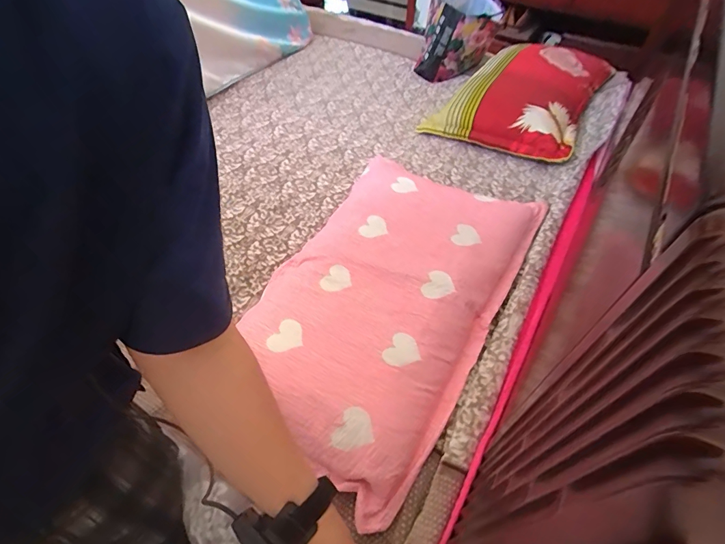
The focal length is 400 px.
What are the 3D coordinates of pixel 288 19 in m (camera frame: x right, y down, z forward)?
(-0.277, -0.941, 1.488)

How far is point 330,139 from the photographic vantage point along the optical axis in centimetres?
118.5

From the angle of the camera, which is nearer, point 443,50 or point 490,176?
point 490,176

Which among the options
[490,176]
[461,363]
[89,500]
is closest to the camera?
[89,500]

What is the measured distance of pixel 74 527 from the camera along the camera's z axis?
0.448m

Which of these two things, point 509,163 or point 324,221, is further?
point 509,163

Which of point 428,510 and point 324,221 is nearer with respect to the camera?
point 428,510

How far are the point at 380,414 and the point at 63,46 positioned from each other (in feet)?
1.808

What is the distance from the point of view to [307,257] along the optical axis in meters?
0.801

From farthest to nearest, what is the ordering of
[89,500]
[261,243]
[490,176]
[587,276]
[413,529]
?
[490,176]
[261,243]
[587,276]
[413,529]
[89,500]

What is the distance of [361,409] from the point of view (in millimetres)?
601

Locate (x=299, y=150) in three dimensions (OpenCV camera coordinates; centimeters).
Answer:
(-17.7, -34.1, 112.3)

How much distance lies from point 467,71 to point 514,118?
1.483 ft

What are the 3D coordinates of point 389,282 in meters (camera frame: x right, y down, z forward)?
(0.051, 0.020, 0.758)

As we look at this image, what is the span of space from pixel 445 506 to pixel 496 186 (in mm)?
798

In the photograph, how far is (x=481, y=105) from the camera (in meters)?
1.249

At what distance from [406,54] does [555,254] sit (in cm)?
102.8

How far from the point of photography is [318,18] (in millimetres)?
1733

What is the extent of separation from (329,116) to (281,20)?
509 millimetres

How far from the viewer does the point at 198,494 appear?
0.628 m

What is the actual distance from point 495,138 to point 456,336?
0.710 metres

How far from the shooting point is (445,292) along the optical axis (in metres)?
0.732

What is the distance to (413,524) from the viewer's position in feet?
1.837
